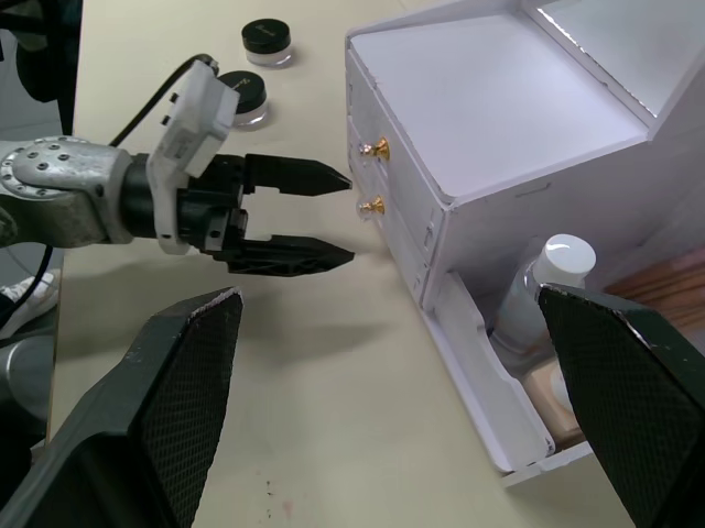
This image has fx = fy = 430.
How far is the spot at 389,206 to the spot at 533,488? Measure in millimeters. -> roughly 188 millimeters
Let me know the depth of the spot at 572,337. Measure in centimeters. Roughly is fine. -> roughly 9 centimeters
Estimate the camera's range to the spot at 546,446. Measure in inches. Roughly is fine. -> roughly 8 inches
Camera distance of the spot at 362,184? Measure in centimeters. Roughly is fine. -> roughly 34 centimeters
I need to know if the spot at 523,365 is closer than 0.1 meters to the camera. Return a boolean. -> false
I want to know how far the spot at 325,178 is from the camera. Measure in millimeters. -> roughly 293 millimeters
